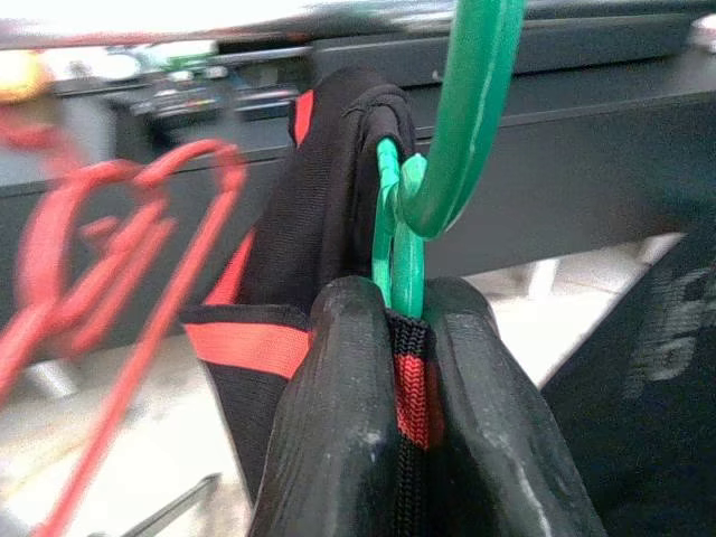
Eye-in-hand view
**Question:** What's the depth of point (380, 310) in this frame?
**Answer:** I'd say 0.077 m.

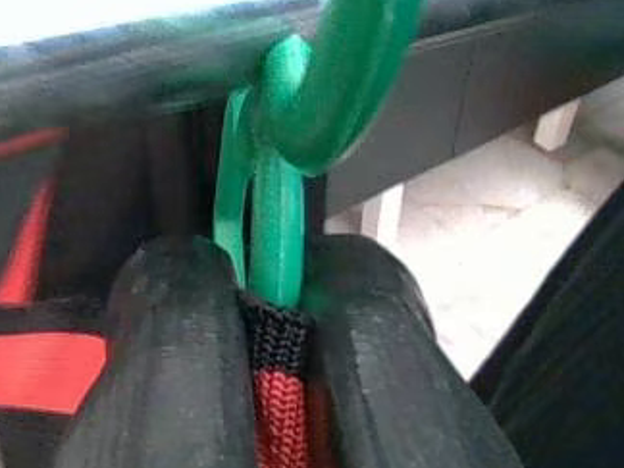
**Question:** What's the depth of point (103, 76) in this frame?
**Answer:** I'd say 0.097 m.

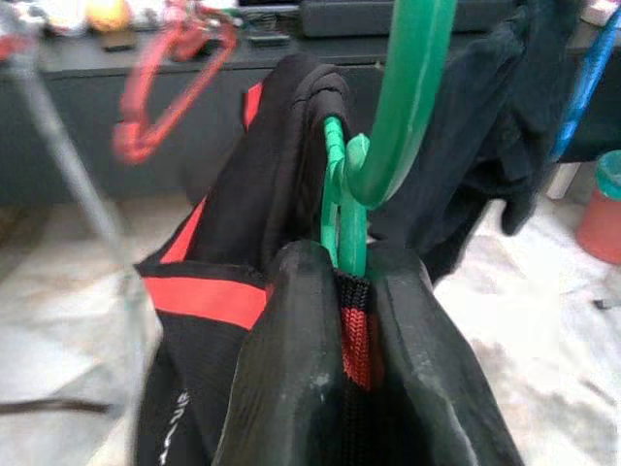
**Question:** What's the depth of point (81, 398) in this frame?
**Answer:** I'd say 0.808 m.

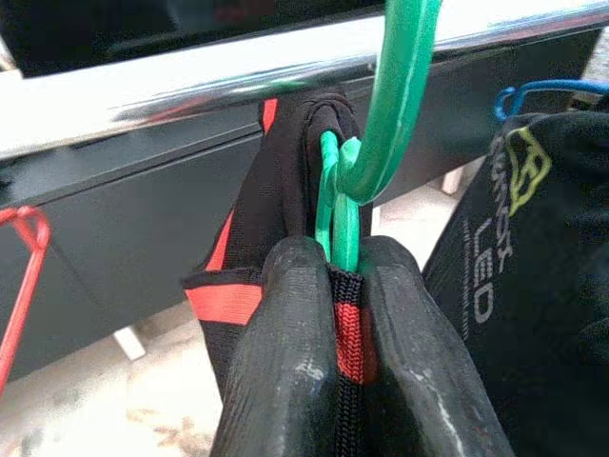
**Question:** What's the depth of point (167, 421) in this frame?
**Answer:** I'd say 0.802 m.

